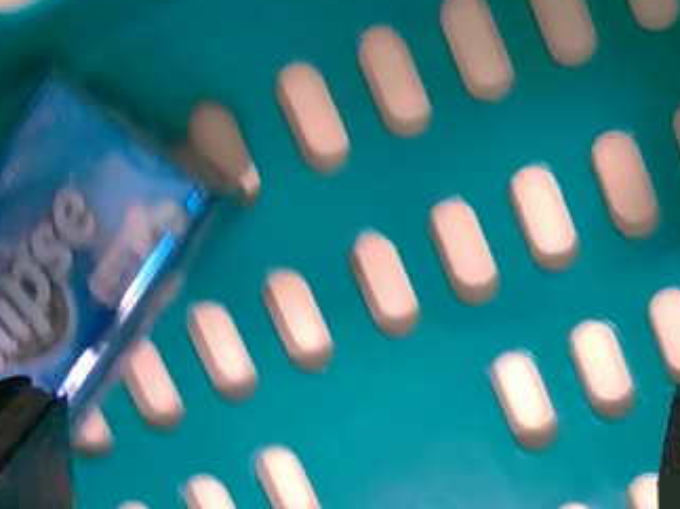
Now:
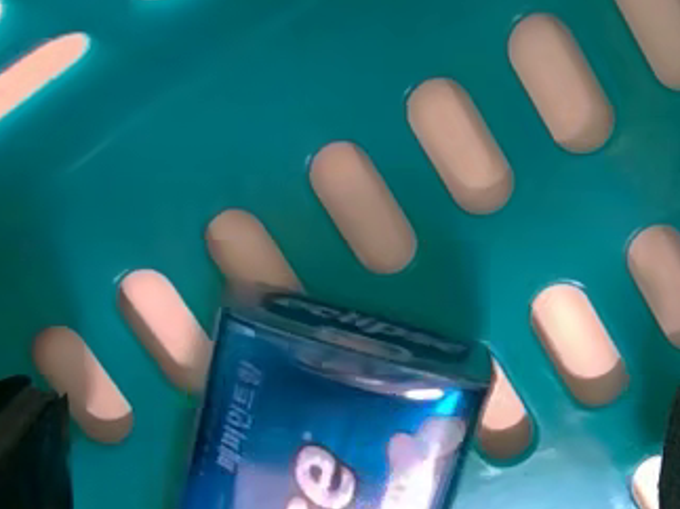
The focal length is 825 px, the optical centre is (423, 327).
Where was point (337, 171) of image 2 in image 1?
[297, 84]
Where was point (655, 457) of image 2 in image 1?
[514, 354]
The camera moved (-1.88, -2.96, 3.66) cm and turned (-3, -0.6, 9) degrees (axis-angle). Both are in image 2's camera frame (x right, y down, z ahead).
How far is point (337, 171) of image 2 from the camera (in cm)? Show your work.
Match in image 1: (297, 84)
Lens distortion: small
Without the rotation = (297, 84) rotated by (3, 0.6, -9) degrees = (263, 59)
Disparity in y = 59 - 171 = -112 px
Pixels from centre = 59 - 327 = -268 px
Depth = (focal length × move down - pixels from centre × move ahead) / disparity = (825 × (-2.96) - (-268) × 3.66) / (-112) = (-2442 - (-980.88)) / (-112) = -1461.12 / (-112) = 13.0 cm
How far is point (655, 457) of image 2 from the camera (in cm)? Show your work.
Match in image 1: (514, 354)
Lens distortion: small
Without the rotation = (514, 354) rotated by (3, 0.6, -9) degrees = (522, 296)
Disparity in y = 296 - 457 = -161 px
Pixels from centre = 296 - 327 = -31 px
Depth = (focal length × move down - pixels from centre × move ahead) / disparity = (825 × (-2.96) - (-31) × 3.66) / (-161) = (-2442 - (-113.46)) / (-161) = -2328.54 / (-161) = 14.5 cm
